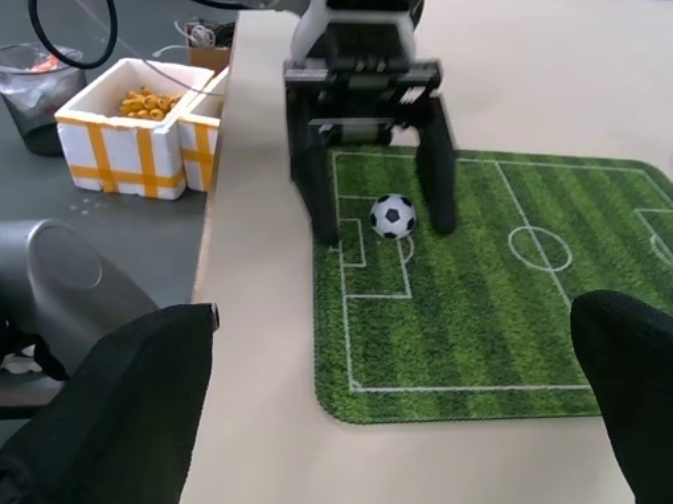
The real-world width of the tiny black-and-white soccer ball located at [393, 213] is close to 0.021 meters.
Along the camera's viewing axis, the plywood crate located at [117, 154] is 1.446 meters out.
